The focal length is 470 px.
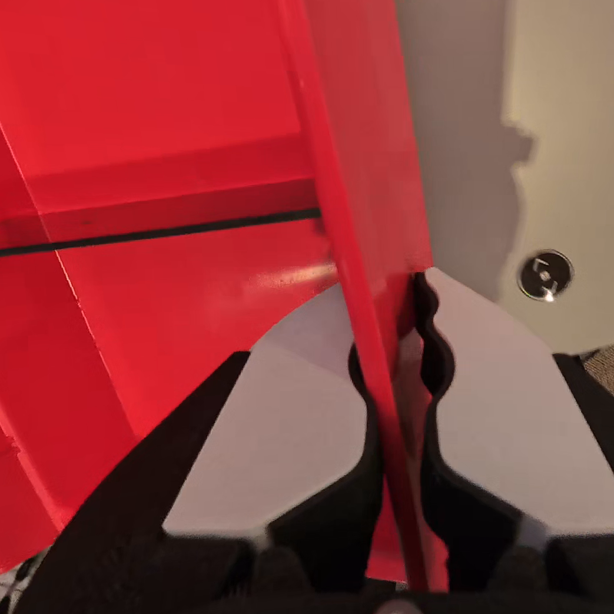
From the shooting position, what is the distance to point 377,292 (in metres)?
0.091

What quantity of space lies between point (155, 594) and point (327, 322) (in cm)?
5.8

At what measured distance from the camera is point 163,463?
80 mm

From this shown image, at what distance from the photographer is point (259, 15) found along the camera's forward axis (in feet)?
0.522

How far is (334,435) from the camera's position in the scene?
7.9 centimetres

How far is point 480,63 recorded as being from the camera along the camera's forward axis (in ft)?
0.789

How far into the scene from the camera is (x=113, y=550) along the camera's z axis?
0.069 meters

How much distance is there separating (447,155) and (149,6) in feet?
0.536

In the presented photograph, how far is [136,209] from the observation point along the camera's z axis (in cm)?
20.3

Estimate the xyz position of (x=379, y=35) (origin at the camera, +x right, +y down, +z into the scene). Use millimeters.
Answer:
(19, -66, 111)

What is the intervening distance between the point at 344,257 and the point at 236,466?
0.038 meters

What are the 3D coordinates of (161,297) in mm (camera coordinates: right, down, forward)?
(-59, -5, 226)

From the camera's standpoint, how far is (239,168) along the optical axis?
18.5 cm

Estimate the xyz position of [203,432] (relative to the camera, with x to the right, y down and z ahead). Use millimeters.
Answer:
(-15, 20, 84)

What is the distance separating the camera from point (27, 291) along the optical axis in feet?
0.777
